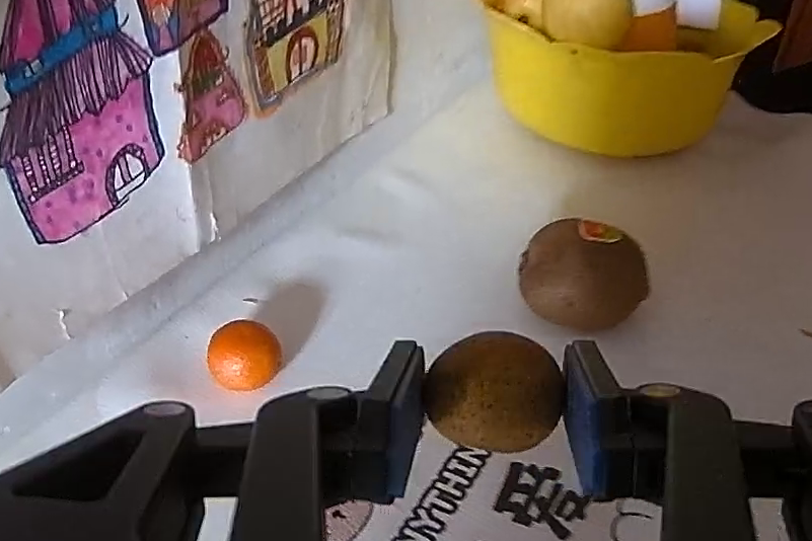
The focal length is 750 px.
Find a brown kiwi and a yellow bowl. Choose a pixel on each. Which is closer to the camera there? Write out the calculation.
Brown kiwi: at (584, 275), depth ≈ 35.1 cm
Yellow bowl: at (623, 105), depth ≈ 46.8 cm
Depths: 35.1 < 46.8
Closer to the camera: brown kiwi
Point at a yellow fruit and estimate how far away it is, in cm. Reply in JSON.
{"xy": [584, 0], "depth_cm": 42.1}
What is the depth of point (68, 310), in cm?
27.5
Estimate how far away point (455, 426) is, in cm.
14.2
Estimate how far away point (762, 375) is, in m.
0.350
